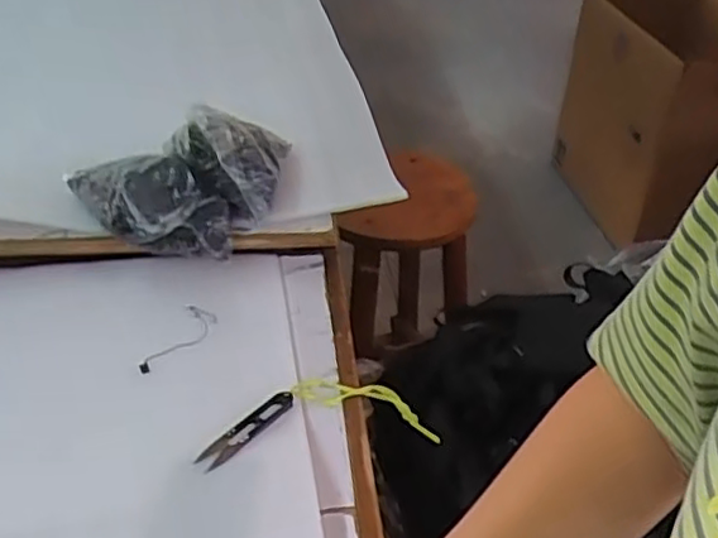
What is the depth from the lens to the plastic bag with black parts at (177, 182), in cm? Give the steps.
Edges: (65, 181), (278, 181)
Real size across the view ≈ 21.7 cm
Size in the image = 278 - 65 = 213 px
Focal length ≈ 790 px
Distance = focal length · real size / size in the image = 790 · 21.7 / 213 = 80.5 cm
